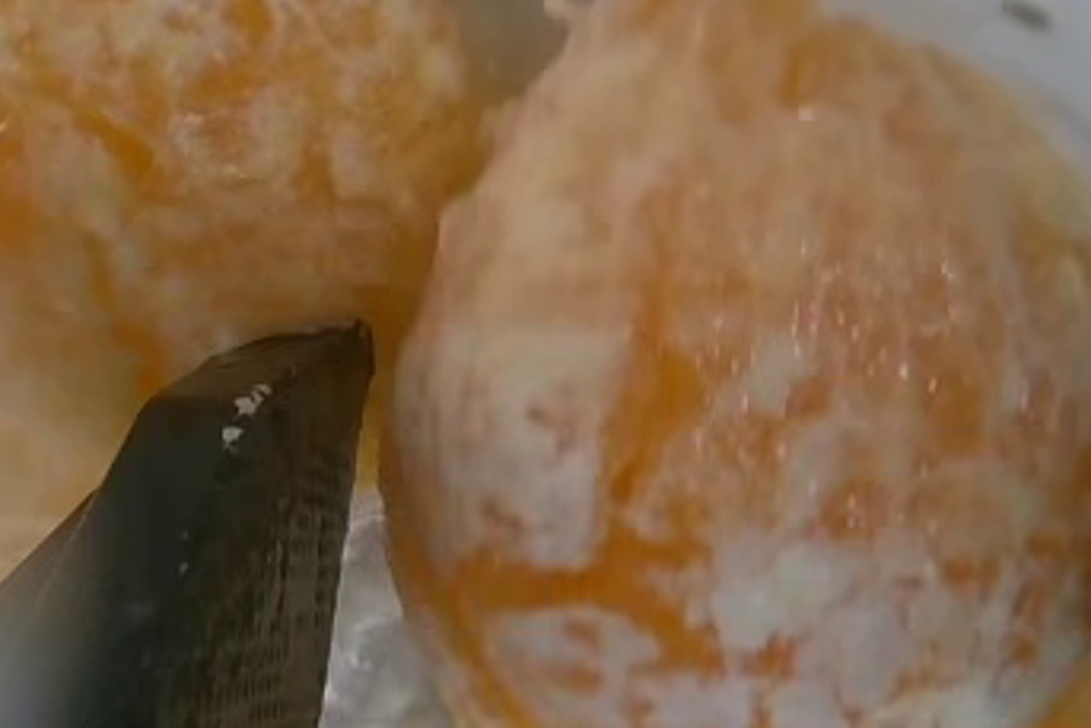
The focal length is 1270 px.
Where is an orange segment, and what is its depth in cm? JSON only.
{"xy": [761, 513], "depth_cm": 7.2}
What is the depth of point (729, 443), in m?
0.072
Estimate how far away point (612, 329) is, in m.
0.073
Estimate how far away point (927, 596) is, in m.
0.074
